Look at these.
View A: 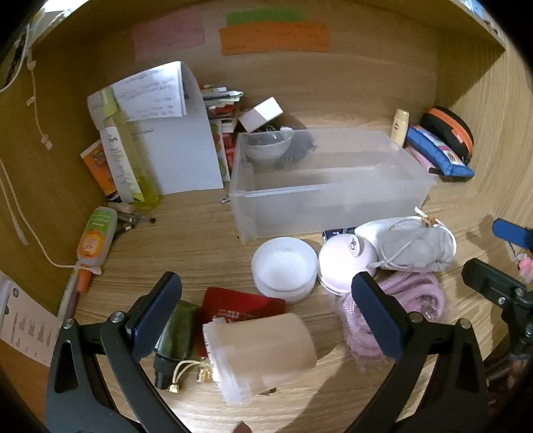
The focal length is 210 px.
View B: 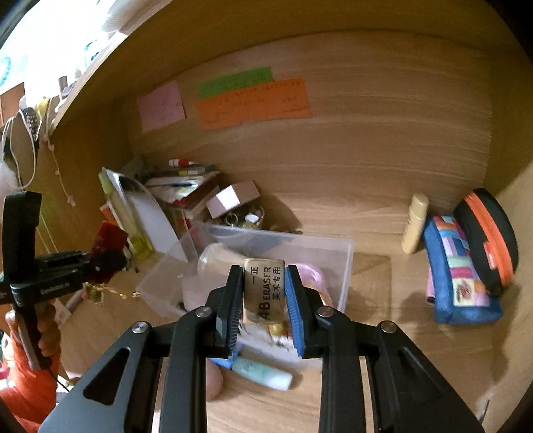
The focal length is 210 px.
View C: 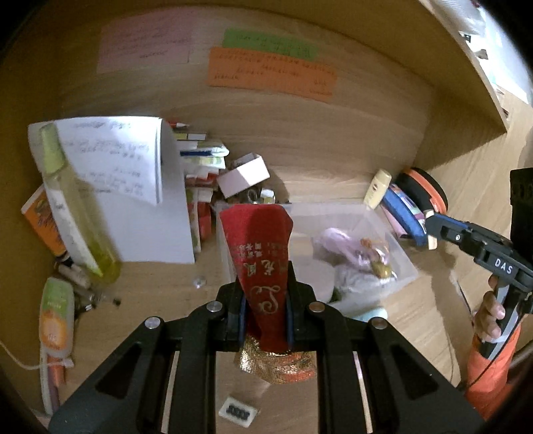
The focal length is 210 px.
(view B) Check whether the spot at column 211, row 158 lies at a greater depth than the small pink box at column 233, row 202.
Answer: yes
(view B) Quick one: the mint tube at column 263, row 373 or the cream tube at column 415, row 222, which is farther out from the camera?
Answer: The more distant is the cream tube.
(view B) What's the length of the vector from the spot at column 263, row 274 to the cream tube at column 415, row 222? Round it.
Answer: They're about 27 centimeters apart.
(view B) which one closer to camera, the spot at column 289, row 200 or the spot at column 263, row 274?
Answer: The spot at column 263, row 274 is closer.
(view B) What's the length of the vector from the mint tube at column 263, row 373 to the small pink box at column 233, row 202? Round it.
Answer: Looks like 26 centimeters.
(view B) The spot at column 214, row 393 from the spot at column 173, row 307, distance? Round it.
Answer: Around 12 centimeters.
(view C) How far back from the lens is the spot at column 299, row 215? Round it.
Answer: Roughly 31 centimeters from the viewpoint.
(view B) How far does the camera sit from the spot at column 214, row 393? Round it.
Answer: The camera is 17 centimeters from the spot at column 214, row 393.
